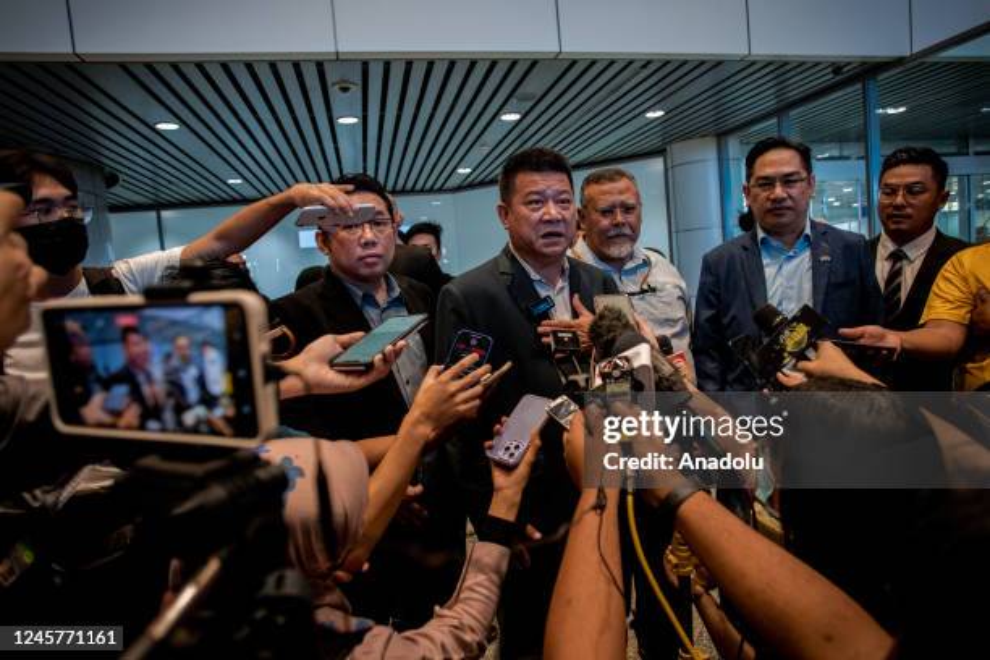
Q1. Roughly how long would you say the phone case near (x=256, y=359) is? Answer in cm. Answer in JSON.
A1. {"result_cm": 17.7}

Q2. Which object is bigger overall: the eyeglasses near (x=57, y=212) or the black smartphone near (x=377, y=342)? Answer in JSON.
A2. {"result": "black smartphone"}

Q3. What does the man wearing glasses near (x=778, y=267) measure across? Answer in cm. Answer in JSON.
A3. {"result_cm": 42.3}

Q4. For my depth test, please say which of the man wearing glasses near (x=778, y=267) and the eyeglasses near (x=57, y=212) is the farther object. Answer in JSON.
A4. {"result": "man wearing glasses"}

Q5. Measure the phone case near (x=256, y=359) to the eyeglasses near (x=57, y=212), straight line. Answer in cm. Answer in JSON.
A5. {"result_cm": 91.9}

